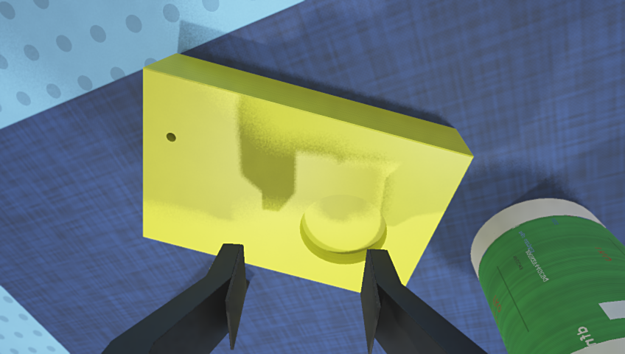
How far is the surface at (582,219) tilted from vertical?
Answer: about 1°
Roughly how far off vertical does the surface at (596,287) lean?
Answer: about 0°
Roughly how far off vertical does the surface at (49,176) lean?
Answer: about 90°
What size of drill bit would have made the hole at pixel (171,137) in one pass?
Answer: about 0.4 centimeters
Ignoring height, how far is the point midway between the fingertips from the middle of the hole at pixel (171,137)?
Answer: about 7.3 centimeters
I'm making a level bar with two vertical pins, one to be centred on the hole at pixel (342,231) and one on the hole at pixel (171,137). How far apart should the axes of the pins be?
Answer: about 8.8 centimeters
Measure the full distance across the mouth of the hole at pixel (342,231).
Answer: about 4.1 centimeters
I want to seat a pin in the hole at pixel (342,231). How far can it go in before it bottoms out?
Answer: about 0.8 centimeters
